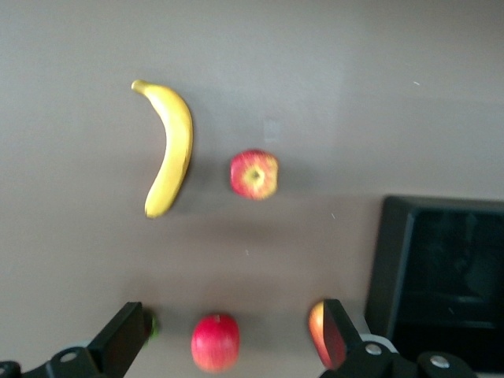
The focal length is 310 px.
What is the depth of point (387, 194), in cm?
46.6
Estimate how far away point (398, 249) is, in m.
0.406
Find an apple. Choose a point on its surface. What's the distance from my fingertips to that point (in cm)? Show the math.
Where the fingertips would meet: at (235, 307), depth ~ 16.4 cm
Apple: at (216, 335), depth ~ 45.4 cm
Ahead = object depth - fingertip depth = 45.4 - 16.4 = 29.0 cm
Right of the fingertips ~ -4.7 cm
Down from the fingertips ~ 15.1 cm
Straight-line distance = sqrt(ahead**2 + right**2 + down**2) = sqrt(29.0**2 + (-4.7)**2 + 15.1**2) = 33.0 cm
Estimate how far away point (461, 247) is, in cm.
48.5
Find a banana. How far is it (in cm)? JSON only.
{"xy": [168, 104], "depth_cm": 40.5}
